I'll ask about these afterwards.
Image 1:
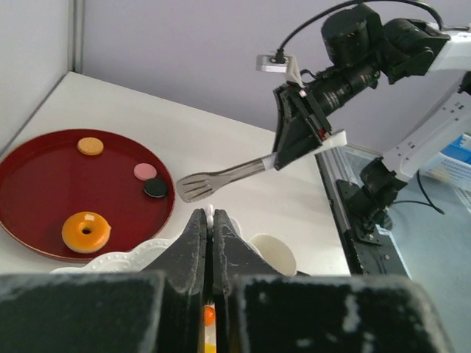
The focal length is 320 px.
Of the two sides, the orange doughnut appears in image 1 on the left.
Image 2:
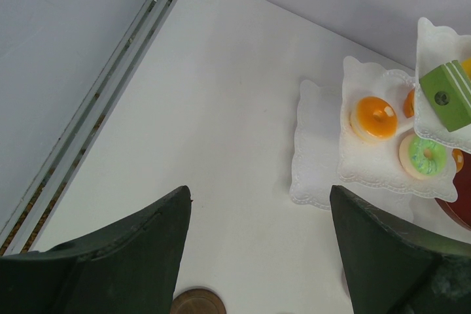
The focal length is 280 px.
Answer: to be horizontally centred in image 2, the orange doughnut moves left.
